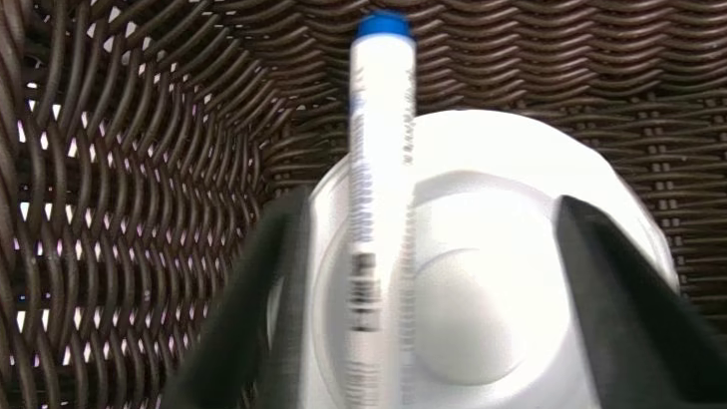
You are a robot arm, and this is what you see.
Quick one: depth of the spot at pixel (275, 19)? Reply in plain English.
Answer: I'd estimate 18.2 cm.
I need to know which is nearer the camera, the dark basket at (76, 201) or the spot at pixel (482, 332). Reply in plain English.
Answer: The dark basket at (76, 201) is closer to the camera.
Compare the spot at pixel (540, 264) with the spot at pixel (43, 24): which one is closer to the camera? Reply in plain English.
Answer: The spot at pixel (43, 24) is in front.
Depth-wise, which is further back, the spot at pixel (122, 329) or the spot at pixel (511, 41)? Reply in plain English.
Answer: The spot at pixel (511, 41) is the farther one.
For this image, determine the depth of the spot at pixel (466, 170). Reply in plain English.
Answer: Roughly 17.8 cm.
